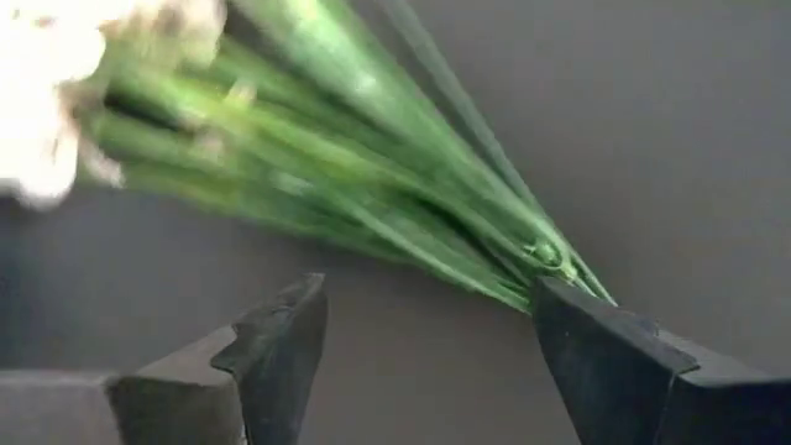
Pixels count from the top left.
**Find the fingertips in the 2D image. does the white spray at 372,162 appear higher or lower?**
higher

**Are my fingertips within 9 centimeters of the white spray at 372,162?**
yes

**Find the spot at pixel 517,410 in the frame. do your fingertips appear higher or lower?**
higher

